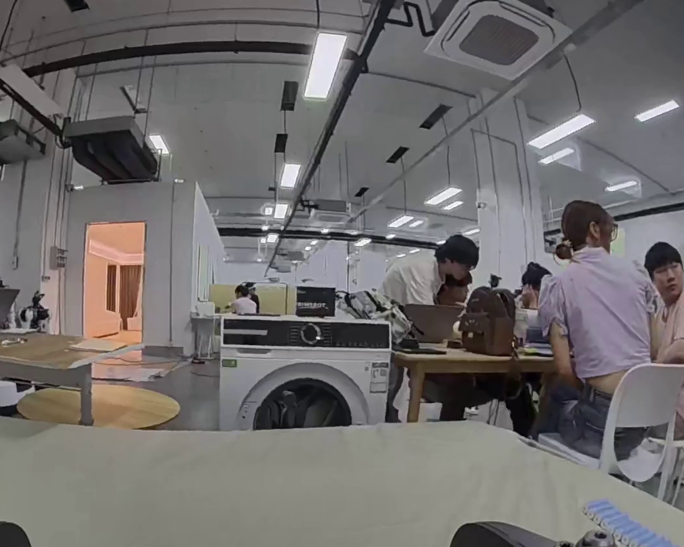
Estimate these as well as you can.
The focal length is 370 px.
If I'm looking through this camera, how far away is the point at (323, 391)?
Answer:
1.22 metres.
Let me know the depth of the point at (392, 77).
Answer:
6.34 metres.
Who is nearer to the camera, the point at (179, 541) or the point at (445, 74)?
Answer:
The point at (179, 541).
Estimate the distance that separates the point at (62, 453) and the point at (392, 77).
Answer:
7.24 metres.
Which sits closer to the camera, the point at (426, 498) or the point at (184, 166), in this frame?
Answer:
The point at (426, 498).
